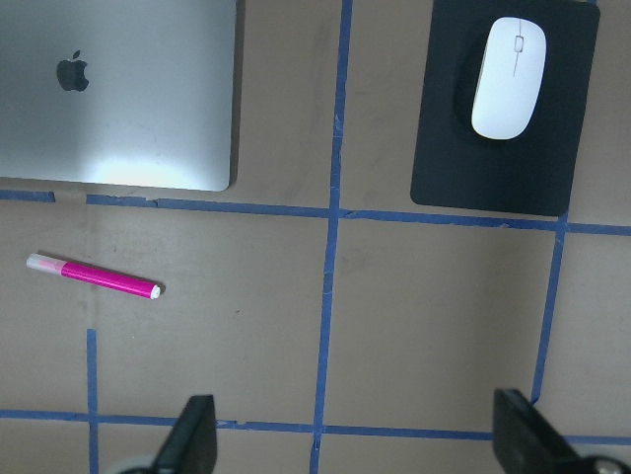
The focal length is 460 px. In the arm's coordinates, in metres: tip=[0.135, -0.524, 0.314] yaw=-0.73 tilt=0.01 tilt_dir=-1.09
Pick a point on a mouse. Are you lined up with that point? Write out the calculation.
Mouse: at (514, 61)
Spot straight below the gripper: (327, 263)
Offset right in the image ≈ 0.176 m
Offset up in the image ≈ 0.193 m
Image right, in the arm's axes = (cos(yaw), sin(yaw)) = (cos(-0.73), sin(-0.73)) = (0.745, -0.667)
Image up, in the arm's axes = (-sin(yaw), cos(yaw)) = (0.667, 0.745)
Move = offset right × image right + offset up × image up = 0.176 × (0.745, -0.667) + 0.193 × (0.667, 0.745) = (0.260, 0.026) m
Goal = tip + move = (0.135, -0.524) + (0.260, 0.026) = (0.395, -0.498) m
Distance to move = √(0.260² + 0.026²) = 0.261 m
Lined up (within 0.02 m)? 0.261 ≥ 0.02, so no
